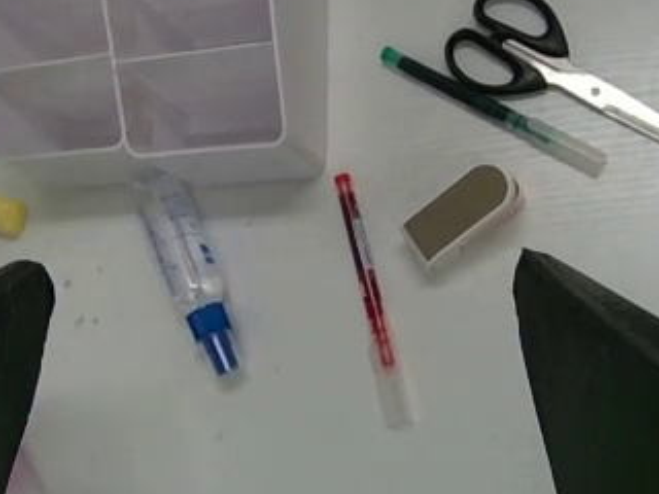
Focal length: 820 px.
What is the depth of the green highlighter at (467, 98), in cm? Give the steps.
Actual size: about 14.0 cm
Endpoints: (382, 56), (603, 167)
Size in the image = sqrt((603 - 382)^2 + (167 - 56)^2) = 247 px
Depth = focal length * actual size / size in the image = 820 * 14.0 / 247 = 46.5 cm
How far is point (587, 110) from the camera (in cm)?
44.0
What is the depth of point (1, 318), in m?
0.13
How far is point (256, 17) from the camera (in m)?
0.49
